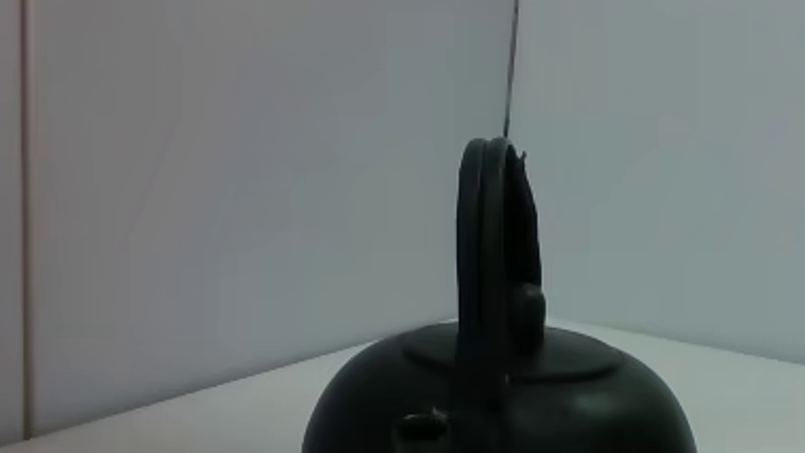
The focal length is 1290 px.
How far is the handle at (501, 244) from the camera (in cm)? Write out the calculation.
True span ≈ 8.3 cm
Edge pixels: (501, 139), (501, 396)
Apparent span = 396 - 139 = 257 px
Distance = focal length × true span / apparent span = 1290 × 8.3 / 257 = 41.7 cm
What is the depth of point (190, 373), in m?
0.652
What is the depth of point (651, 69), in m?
0.818
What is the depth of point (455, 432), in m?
0.371
